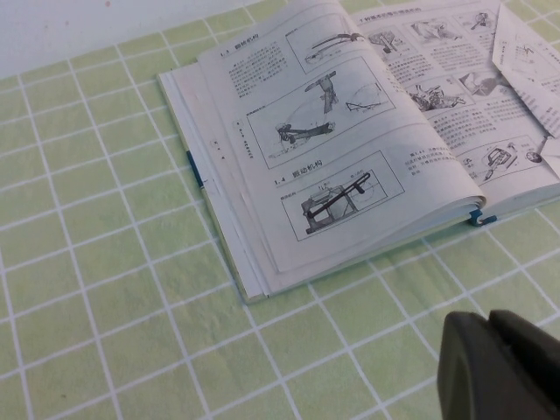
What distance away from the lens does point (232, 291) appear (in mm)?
382

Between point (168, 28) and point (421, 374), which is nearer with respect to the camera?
point (421, 374)

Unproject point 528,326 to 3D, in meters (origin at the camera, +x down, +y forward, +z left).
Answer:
(0.021, 0.101, -0.048)

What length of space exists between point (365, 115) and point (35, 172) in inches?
11.16

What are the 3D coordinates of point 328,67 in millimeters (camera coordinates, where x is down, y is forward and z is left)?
(-136, 479, -47)

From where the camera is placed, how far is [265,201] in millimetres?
422

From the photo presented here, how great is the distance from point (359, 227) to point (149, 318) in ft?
0.54

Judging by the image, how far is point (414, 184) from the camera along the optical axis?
39.6cm

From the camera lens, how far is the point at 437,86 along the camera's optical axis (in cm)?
49.3

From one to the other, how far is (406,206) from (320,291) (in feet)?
0.29

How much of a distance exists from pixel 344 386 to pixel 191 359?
10.2 centimetres

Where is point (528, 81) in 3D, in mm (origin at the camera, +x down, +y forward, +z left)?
(-127, 498, -235)

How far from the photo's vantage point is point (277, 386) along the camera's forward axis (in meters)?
0.34

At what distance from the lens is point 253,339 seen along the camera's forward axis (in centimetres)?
35.9

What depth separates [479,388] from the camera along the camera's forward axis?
0.263ft

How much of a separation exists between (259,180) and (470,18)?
31.3 centimetres

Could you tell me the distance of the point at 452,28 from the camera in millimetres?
555

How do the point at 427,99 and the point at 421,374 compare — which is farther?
the point at 427,99

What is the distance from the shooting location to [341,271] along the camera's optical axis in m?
0.39

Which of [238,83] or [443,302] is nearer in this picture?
[443,302]

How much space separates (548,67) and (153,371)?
45.1 cm
